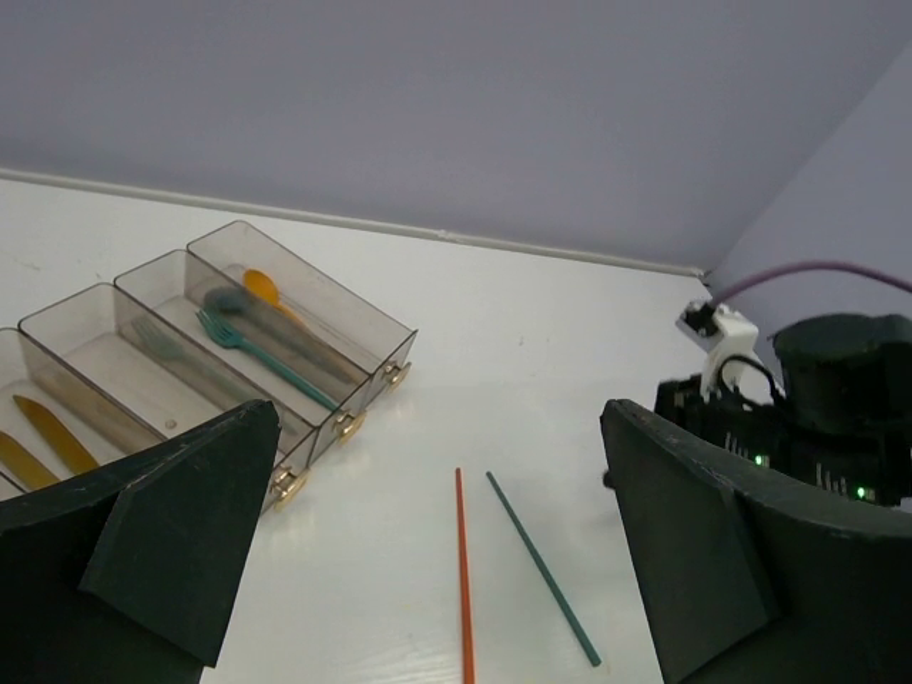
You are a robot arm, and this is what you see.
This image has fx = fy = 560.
Input: How much approach distance remains between the fingertips and the teal fork located at x=250, y=349 (cm)? Tell me briefly.
Output: About 26.0 cm, forward only.
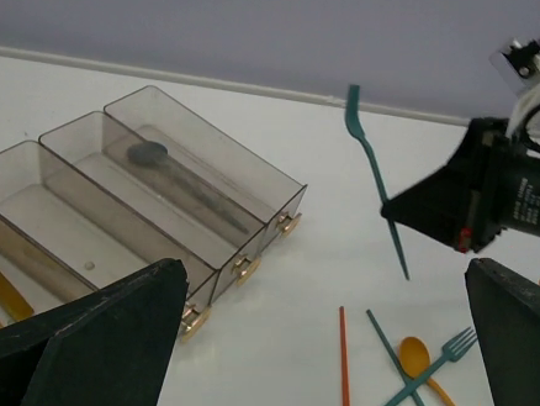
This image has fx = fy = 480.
Input: How much approach distance remains between the fingertips and the blue spoon located at x=149, y=153 (cm)? Tell me briefly.
Output: About 29.5 cm, forward only.
